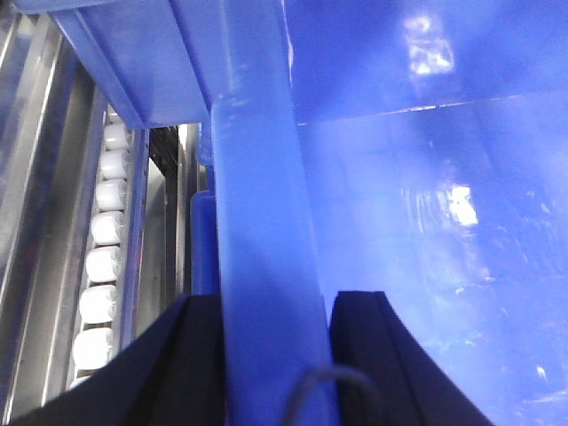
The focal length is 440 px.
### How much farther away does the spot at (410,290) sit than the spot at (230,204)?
About 0.161 m

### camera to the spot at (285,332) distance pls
About 0.090 m

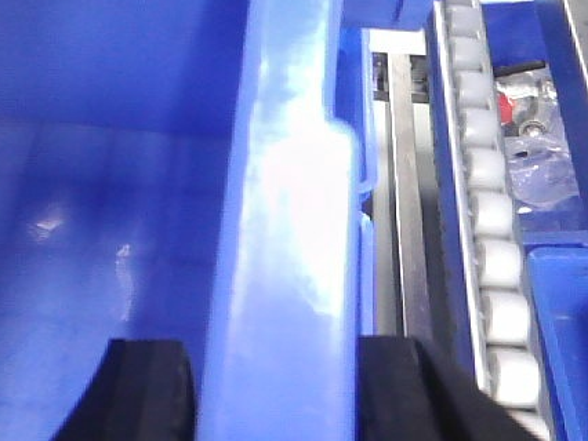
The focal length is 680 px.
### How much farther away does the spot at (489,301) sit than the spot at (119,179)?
About 0.118 m

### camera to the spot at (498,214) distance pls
About 0.449 m

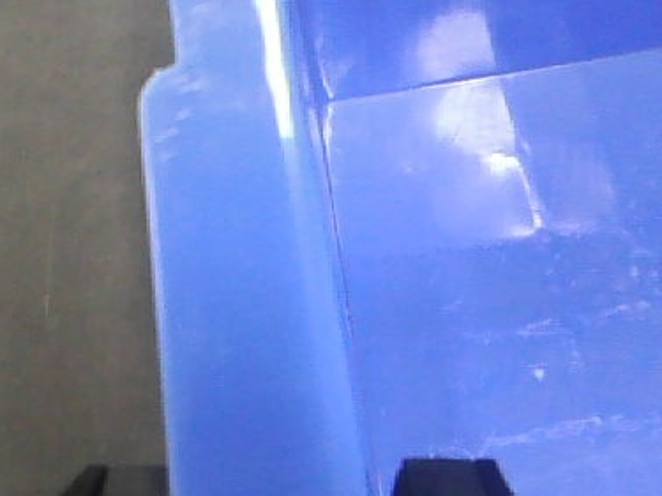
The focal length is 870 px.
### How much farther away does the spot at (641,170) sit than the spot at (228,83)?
About 0.186 m

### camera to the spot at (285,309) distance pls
About 0.099 m

